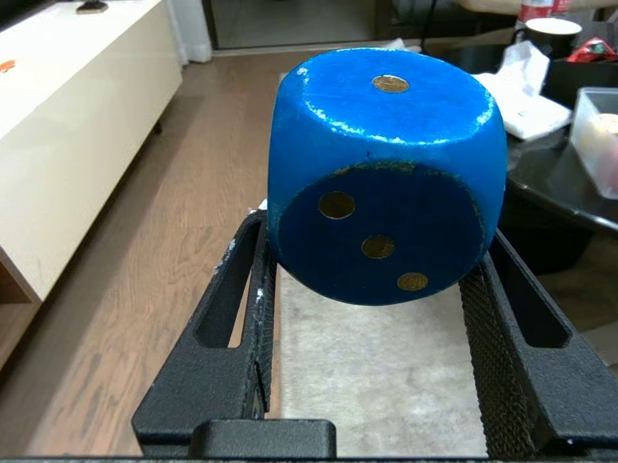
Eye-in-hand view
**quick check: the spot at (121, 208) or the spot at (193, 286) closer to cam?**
the spot at (193, 286)

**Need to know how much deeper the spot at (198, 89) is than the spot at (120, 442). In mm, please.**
1168 mm

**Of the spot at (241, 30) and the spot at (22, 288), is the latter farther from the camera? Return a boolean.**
false

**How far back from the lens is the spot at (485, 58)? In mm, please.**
845 mm

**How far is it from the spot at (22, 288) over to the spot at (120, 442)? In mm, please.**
334 mm

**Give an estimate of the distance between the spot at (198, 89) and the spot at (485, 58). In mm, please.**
1394 mm

